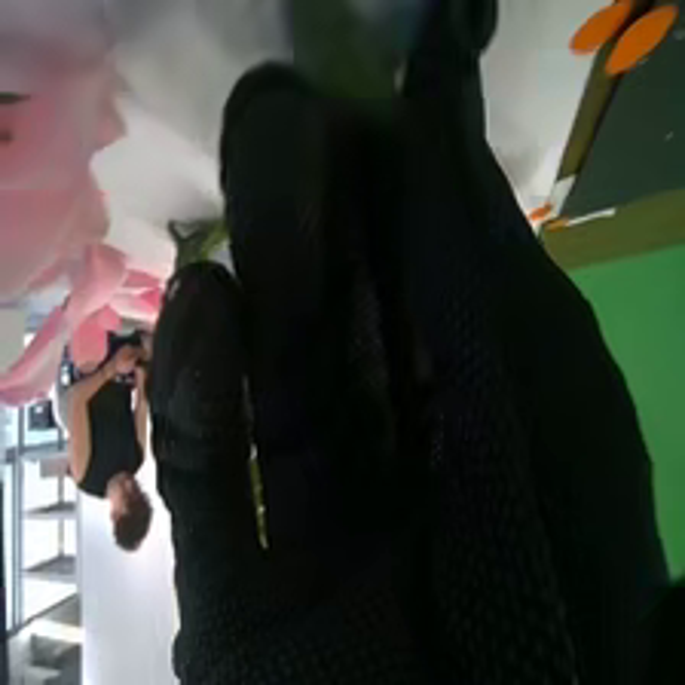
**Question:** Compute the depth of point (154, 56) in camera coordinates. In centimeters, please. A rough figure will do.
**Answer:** about 8 cm

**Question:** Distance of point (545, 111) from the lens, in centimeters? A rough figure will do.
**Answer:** about 12 cm

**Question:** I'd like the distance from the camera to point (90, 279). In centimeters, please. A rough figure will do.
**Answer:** about 16 cm

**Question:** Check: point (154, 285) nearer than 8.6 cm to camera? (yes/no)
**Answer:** no

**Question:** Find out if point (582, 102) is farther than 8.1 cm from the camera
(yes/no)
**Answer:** yes

